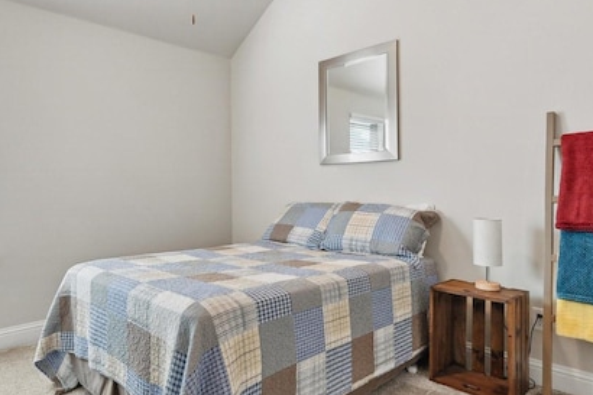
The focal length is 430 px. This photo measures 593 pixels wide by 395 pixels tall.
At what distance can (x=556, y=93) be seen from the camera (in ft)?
8.14

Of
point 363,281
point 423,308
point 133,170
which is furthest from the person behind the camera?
point 133,170

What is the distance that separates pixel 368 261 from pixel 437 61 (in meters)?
1.40

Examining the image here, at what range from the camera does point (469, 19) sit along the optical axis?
2.76m

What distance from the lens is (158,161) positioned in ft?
12.1

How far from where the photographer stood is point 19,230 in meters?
2.86

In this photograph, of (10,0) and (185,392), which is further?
(10,0)

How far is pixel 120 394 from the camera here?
1922 millimetres

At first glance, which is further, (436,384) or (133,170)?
(133,170)

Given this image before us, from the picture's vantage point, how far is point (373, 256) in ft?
8.76

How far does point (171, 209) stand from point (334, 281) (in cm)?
217

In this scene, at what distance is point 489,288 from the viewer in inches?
95.9

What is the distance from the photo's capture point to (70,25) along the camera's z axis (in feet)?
10.1

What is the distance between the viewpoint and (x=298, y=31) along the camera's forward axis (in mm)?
3664

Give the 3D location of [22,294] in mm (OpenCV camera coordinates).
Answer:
(-1939, 684, 2902)

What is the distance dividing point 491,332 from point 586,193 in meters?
0.88

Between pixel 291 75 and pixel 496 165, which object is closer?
pixel 496 165

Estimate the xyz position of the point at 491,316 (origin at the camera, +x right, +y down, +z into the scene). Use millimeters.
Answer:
(1052, 647, 2545)

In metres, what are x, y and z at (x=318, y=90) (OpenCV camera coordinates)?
(0.17, -0.87, 3.53)

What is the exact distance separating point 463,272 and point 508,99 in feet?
3.51

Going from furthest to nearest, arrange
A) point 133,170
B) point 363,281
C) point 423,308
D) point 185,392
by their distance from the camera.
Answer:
point 133,170 → point 423,308 → point 363,281 → point 185,392

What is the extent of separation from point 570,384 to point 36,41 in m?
3.92

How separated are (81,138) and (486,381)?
3.10m
